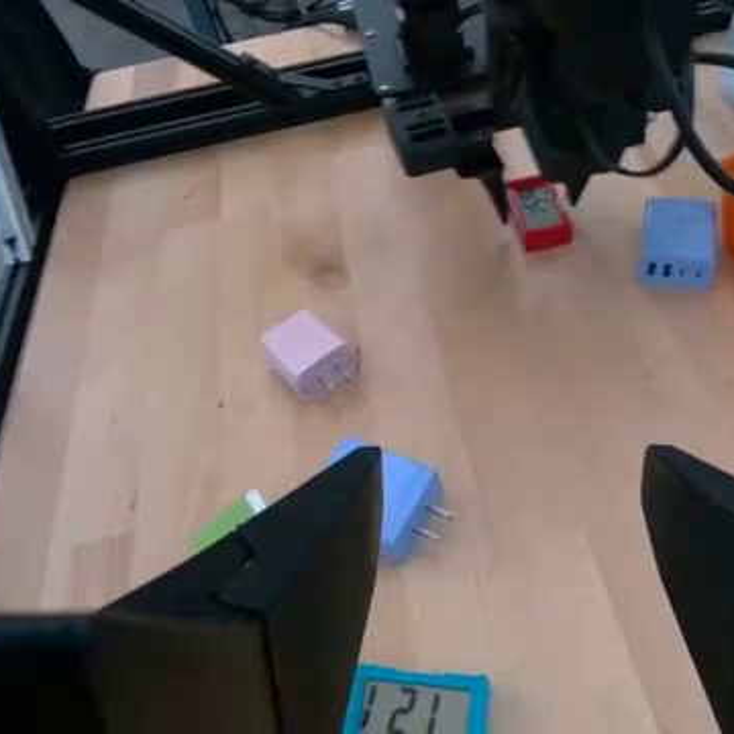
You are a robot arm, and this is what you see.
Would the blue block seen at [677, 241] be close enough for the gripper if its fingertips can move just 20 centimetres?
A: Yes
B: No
B
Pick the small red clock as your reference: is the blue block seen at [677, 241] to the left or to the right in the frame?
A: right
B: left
A
